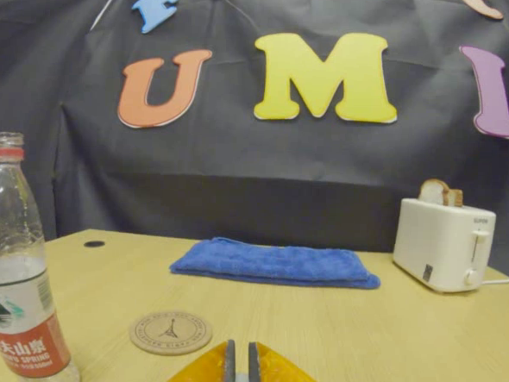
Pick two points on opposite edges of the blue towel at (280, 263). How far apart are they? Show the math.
Actual size ≈ 35.4 cm
Edges: (184, 254), (369, 272)
Size in pixels = √((369 - 184)² + (272 - 254)²) = 186 px
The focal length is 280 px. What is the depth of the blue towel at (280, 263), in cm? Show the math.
Distance = focal length × actual size / size in pixels = 280 × 35.4 / 186 = 53.3 cm
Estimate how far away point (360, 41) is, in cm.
55.1
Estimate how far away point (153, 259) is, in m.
0.569
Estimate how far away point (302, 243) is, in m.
0.693
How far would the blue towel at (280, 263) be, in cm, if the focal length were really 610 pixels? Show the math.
Distance = focal length × actual size / size in pixels = 610 × 35.4 / 186 = 116.1 cm
